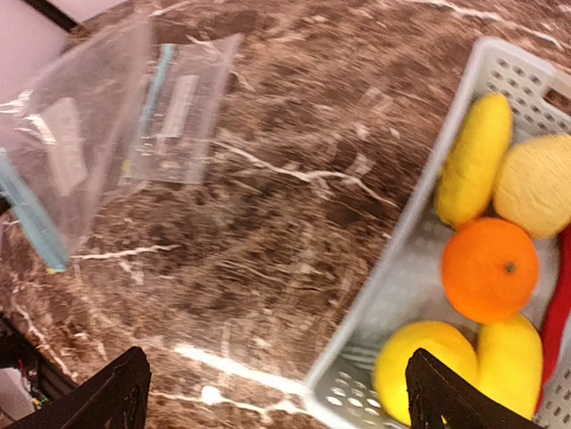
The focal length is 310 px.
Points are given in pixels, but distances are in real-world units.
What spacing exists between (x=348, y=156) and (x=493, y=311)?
7.08 inches

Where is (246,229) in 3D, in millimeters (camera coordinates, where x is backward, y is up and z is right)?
(-292, -14, -29)

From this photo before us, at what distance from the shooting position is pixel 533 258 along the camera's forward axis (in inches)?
5.90

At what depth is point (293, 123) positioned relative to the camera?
0.298 metres

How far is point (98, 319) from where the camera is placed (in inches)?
13.34

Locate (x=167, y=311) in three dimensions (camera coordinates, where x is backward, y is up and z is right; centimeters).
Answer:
(-30.5, -10.4, -11.9)

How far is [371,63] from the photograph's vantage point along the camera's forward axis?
28.2 centimetres

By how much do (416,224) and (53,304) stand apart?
509mm

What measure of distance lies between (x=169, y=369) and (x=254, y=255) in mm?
163

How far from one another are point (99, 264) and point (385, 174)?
0.358 metres

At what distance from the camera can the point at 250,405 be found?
0.843 ft

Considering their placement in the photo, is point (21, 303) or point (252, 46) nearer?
point (252, 46)

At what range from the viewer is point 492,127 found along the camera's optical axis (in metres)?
0.189

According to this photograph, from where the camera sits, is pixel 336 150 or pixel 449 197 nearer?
pixel 449 197

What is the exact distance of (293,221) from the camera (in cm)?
27.9

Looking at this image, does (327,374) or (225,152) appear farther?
(225,152)

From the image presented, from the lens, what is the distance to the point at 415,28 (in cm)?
27.3
